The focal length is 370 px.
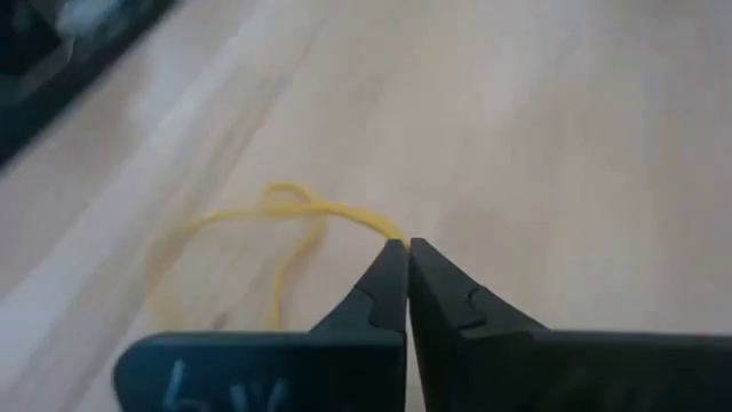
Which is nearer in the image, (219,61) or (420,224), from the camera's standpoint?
(420,224)

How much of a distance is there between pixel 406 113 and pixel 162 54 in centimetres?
12.8

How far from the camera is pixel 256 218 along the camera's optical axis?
14.6 centimetres

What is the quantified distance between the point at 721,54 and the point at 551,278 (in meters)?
0.188

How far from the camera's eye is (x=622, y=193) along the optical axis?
0.160 meters

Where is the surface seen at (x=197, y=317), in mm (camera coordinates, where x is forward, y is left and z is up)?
(126, 57, -38)

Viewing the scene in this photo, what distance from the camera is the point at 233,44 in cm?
19.5

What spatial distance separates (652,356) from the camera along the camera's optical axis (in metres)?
0.034

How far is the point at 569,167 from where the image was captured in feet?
0.543

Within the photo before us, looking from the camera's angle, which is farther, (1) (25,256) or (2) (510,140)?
(2) (510,140)

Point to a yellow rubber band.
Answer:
(284, 211)

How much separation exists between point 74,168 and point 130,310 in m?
0.071

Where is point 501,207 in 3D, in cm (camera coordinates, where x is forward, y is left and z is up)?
(15.4, -5.7, 0.0)

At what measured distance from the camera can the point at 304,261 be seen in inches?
5.44

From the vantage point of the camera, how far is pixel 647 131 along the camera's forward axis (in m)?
0.179

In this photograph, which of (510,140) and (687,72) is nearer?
(510,140)

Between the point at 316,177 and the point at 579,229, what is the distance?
0.361 ft

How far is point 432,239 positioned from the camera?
14.5cm
